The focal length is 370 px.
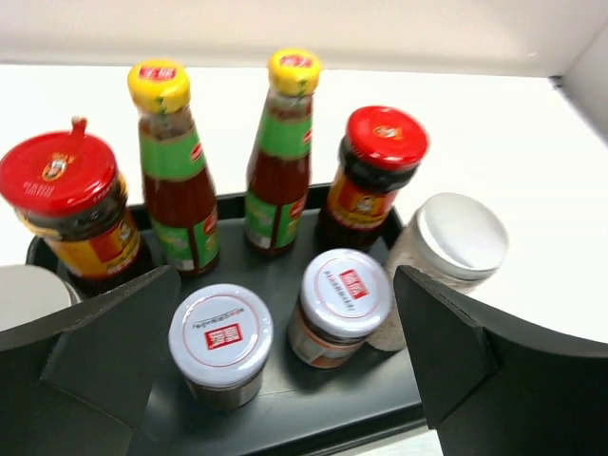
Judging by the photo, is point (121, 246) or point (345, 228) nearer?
point (121, 246)

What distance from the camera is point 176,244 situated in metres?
0.29

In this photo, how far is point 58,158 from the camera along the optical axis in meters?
0.22

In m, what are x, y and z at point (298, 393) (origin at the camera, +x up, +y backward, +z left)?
(-0.128, -0.295, -0.001)

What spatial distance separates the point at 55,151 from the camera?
0.23 metres

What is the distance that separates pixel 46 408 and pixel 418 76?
2.084ft

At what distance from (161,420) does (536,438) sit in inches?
10.68

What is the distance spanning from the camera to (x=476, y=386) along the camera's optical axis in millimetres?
82

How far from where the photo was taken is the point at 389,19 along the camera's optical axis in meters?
0.54

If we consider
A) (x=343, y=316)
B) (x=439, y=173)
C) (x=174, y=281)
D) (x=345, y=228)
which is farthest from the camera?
(x=439, y=173)

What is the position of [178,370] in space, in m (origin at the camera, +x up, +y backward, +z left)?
(-0.109, -0.293, 0.095)

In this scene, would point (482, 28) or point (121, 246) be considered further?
point (482, 28)

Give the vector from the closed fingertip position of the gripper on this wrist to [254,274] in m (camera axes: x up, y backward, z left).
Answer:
(-0.022, -0.200, 0.036)

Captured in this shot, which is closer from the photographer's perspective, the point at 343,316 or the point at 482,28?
the point at 343,316

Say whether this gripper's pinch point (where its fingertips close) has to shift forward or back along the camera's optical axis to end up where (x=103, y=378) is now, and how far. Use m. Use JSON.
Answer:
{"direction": "back", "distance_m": 0.055}

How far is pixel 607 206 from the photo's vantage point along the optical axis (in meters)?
0.47

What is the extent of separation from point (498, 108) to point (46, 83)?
0.64 meters

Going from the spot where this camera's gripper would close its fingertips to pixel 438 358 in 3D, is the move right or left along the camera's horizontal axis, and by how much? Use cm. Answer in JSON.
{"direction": "right", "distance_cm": 4.5}

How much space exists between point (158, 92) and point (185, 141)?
0.118ft

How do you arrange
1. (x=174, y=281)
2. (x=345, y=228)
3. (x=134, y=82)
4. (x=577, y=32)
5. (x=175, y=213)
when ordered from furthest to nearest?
(x=577, y=32) > (x=345, y=228) > (x=175, y=213) > (x=134, y=82) > (x=174, y=281)

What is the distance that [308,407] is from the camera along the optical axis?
29.1 cm

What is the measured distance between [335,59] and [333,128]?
0.17m

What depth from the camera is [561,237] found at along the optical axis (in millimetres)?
432

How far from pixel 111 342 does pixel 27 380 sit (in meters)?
0.03

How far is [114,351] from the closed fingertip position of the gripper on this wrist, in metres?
0.07

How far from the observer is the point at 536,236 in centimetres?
42.8

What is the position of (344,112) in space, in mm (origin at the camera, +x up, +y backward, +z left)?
(165, -506, -65)
